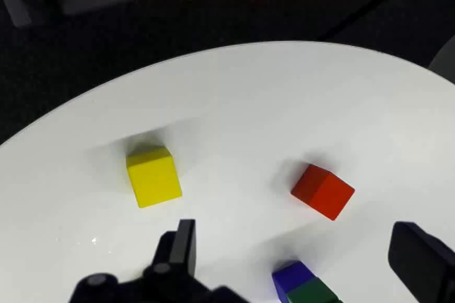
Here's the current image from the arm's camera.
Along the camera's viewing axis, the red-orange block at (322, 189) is 18.4 inches out.
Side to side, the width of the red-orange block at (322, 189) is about 2.5 inches.
